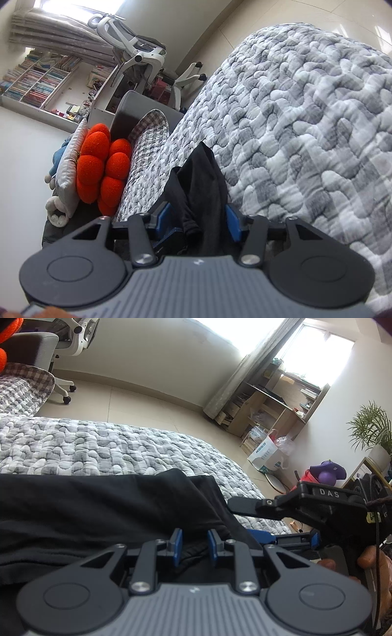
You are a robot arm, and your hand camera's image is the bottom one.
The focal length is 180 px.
Checking: how far is the grey quilted bed cover at [102, 450] from pixel [154, 402]? In inches, please. A rough figure will do. Answer in a sentence.
=> Going straight from the grey quilted bed cover at [102, 450] to pixel [154, 402] covers 73 in.
Checking: how far is the black garment at [102, 511] from the white bag at [266, 457]? In inches, please. A rough figure will do. Answer in a sentence.
=> Going straight from the black garment at [102, 511] to the white bag at [266, 457] covers 69 in.
Checking: how far is pixel [235, 503] from pixel [128, 534]? In inches, please. A rough figure will do. Answer in a sentence.
=> Going straight from pixel [235, 503] to pixel [128, 534] covers 4 in.
Checking: how far is pixel [96, 505] from pixel [210, 390]? In inches, please. A rough figure will do. Answer in a sentence.
=> Going straight from pixel [96, 505] to pixel [210, 390] covers 96 in.
Checking: how far is pixel [240, 559] from pixel [95, 430]? In inches, please. A rough figure will do. Answer in a sentence.
=> Going straight from pixel [240, 559] to pixel [95, 430] covers 10 in.
distance from camera to pixel [210, 390]? In inches, please. A rough figure will do. Answer in a sentence.
=> The depth at pixel [210, 390] is 85 in.
